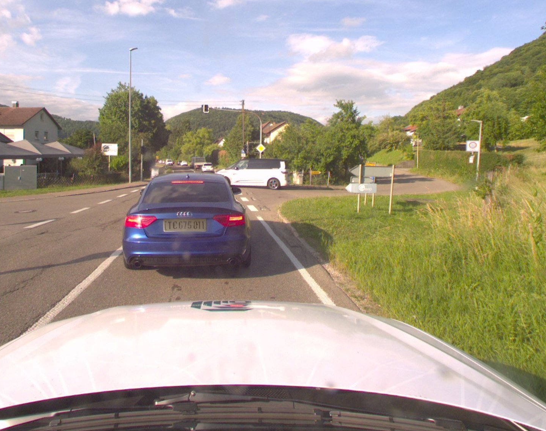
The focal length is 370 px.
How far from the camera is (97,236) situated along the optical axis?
7554 millimetres

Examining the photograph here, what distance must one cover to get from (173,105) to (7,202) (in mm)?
31616

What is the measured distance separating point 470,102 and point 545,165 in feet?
195

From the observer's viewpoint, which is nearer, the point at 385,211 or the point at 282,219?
the point at 282,219

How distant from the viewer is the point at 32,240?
716 cm

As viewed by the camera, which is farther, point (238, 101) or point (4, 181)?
point (238, 101)

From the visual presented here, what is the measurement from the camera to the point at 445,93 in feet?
155

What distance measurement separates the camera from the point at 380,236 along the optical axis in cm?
790

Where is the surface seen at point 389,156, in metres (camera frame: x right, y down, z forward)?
(19.81, -10.64, 67.65)

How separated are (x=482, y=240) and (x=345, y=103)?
964 inches

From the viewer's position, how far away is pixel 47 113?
4738 centimetres

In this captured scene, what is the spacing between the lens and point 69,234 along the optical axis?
7870 mm

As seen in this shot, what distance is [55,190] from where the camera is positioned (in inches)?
791

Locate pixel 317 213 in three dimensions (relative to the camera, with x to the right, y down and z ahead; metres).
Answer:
(1.17, -0.11, 10.90)

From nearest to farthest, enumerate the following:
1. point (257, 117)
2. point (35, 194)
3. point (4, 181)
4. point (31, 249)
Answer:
point (31, 249), point (35, 194), point (4, 181), point (257, 117)

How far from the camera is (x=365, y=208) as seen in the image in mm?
13109

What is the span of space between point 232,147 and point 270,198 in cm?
3868

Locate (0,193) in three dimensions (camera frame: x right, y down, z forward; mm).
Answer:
(-15493, -1130, 18883)

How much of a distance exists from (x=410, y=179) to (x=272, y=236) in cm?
3163

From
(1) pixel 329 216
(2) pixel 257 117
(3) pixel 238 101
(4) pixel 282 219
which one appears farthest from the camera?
(3) pixel 238 101

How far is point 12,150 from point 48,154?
13.6 ft

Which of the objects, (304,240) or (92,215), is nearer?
(304,240)

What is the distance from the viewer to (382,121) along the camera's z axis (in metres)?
80.6
